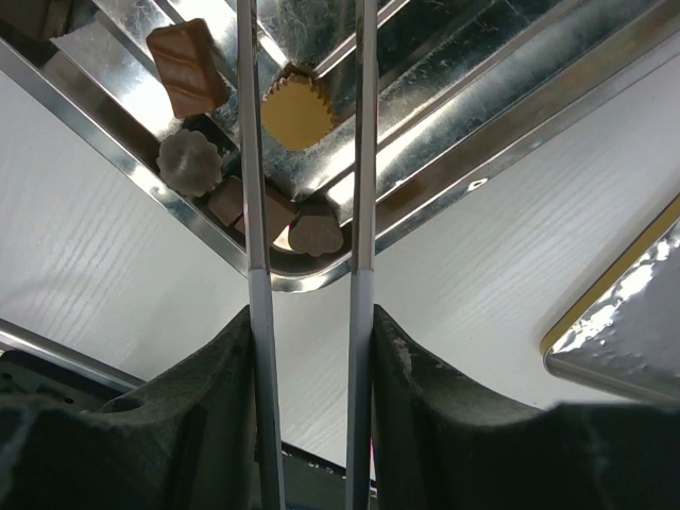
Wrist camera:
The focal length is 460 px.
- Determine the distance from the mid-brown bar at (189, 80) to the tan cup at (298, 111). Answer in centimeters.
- About 4.4 centimetres
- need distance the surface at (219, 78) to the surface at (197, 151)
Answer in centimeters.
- About 3.2 centimetres
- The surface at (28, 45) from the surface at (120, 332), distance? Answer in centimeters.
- About 16.7 centimetres
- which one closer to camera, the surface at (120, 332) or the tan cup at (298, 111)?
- The tan cup at (298, 111)
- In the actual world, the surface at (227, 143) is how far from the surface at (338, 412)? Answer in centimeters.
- About 20.8 centimetres
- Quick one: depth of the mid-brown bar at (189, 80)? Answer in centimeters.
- About 17.9 centimetres
